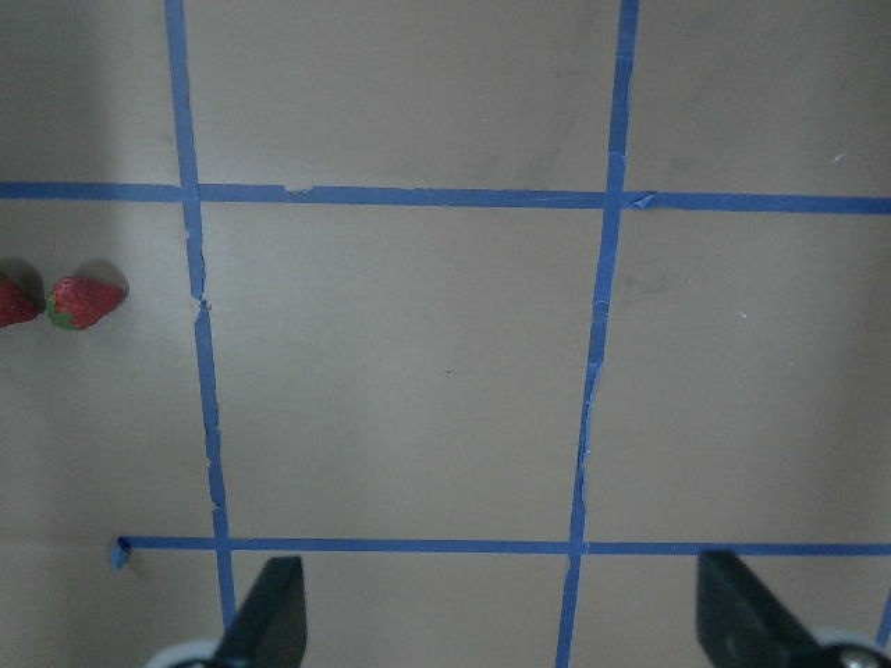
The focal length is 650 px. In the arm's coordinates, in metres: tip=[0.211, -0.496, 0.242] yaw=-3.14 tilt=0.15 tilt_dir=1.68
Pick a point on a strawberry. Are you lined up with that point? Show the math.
Strawberry: pixel (78, 299)
Going straight down, the gripper lands at: (464, 331)
Offset right in the image ~ -0.216 m
Offset up in the image ~ 0.031 m
Image right, in the arm's axes = (cos(yaw), sin(yaw)) = (cos(-3.14), sin(-3.14)) = (-1.000, -0.002)
Image up, in the arm's axes = (-sin(yaw), cos(yaw)) = (0.002, -1.000)
Move = offset right * image right + offset up * image up = -0.216 * (-1.000, -0.002) + 0.031 * (0.002, -1.000) = (0.216, -0.031) m
Target = tip + move = (0.211, -0.496) + (0.216, -0.031) = (0.427, -0.527) m
Length of the move = sqrt(0.216**2 + (-0.031)**2) = 0.218 m
Lined up (within 0.02 m)? 0.218 >= 0.02, so no
